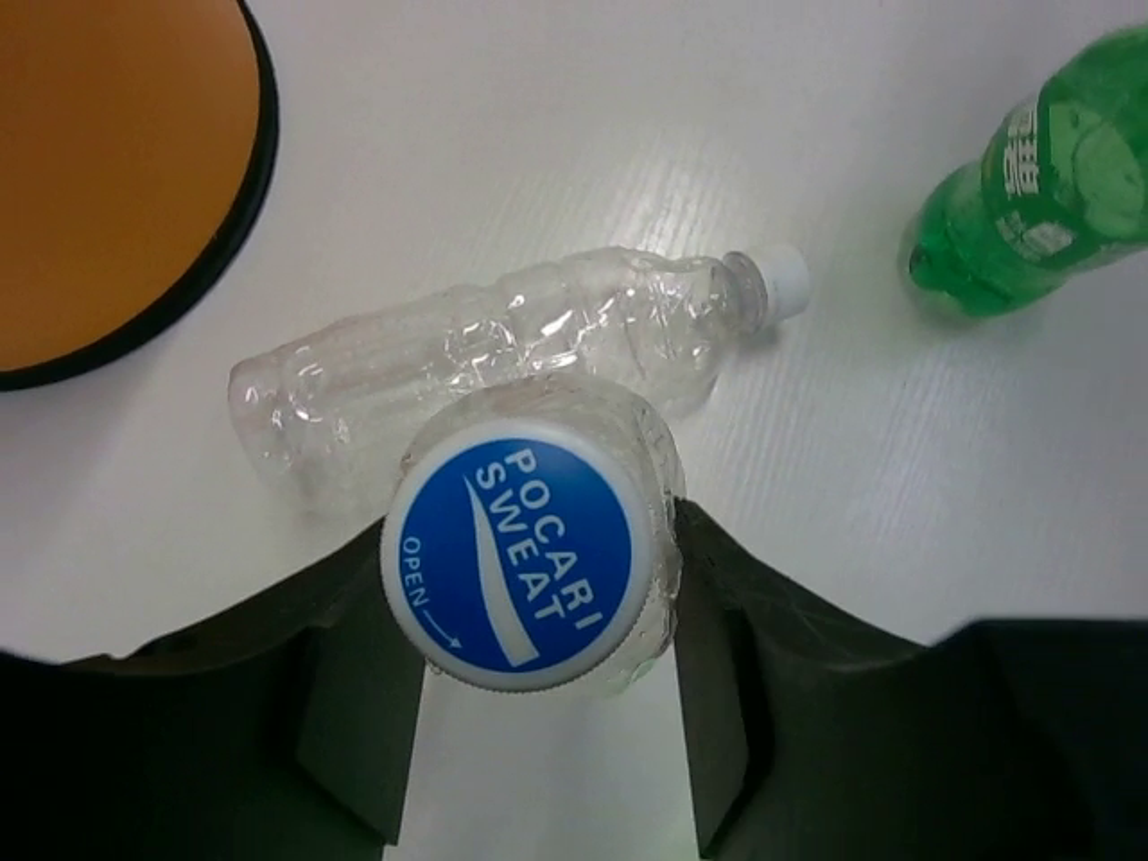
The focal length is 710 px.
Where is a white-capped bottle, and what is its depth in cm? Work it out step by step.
Location: (329, 408)
Endpoints: (250, 458), (800, 260)
Span in pixels = √((800 − 250)² + (458 − 260)²) = 585 px
Actual span ≈ 23.1 cm
Depth = focal length × actual span / span in pixels = 710 × 23.1 / 585 = 28.0 cm
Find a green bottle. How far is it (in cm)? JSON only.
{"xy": [1050, 207], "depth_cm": 21.7}
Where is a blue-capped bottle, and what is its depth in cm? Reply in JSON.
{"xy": [531, 564], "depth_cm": 8.5}
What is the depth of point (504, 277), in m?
0.298
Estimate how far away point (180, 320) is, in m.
0.294
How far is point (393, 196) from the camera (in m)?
0.303
